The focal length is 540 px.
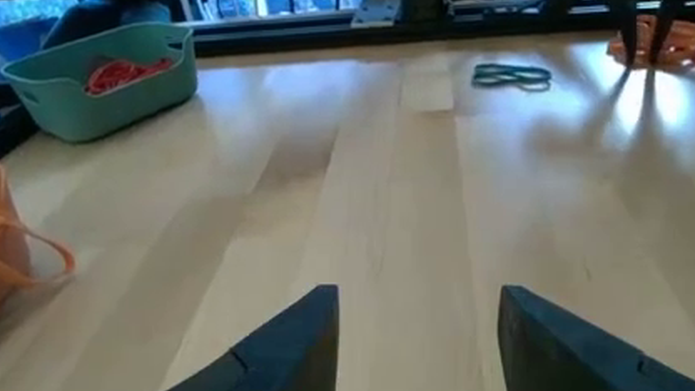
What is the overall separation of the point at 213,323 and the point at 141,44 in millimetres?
392

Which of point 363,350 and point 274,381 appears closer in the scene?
point 274,381

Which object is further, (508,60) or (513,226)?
(508,60)

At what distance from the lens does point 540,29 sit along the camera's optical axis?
56.7 centimetres

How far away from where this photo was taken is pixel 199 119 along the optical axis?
478 mm

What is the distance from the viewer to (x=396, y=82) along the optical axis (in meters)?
0.498

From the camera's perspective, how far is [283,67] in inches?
22.44

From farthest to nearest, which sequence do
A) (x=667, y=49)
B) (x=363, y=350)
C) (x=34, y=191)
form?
(x=667, y=49)
(x=34, y=191)
(x=363, y=350)

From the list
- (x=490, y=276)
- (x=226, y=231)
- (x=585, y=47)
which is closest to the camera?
(x=490, y=276)

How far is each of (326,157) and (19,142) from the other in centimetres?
28.1

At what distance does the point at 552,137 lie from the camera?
377 mm

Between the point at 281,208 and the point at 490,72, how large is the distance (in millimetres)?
256

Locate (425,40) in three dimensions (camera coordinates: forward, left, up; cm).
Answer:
(59.0, -8.5, 16.8)

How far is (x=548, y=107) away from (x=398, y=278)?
0.734ft

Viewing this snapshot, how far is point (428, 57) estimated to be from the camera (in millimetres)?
545

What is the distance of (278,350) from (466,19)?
0.567m

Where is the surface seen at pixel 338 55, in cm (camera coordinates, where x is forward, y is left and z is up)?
(58.1, 0.9, 14.8)

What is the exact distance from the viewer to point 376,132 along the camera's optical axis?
41.5 cm

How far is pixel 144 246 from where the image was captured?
0.324 meters

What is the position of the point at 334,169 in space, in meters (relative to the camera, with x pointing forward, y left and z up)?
(0.375, 0.008, 0.018)

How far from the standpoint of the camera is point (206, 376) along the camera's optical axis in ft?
0.220

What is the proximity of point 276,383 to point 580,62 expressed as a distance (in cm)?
50.1

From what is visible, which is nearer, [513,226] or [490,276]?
[490,276]
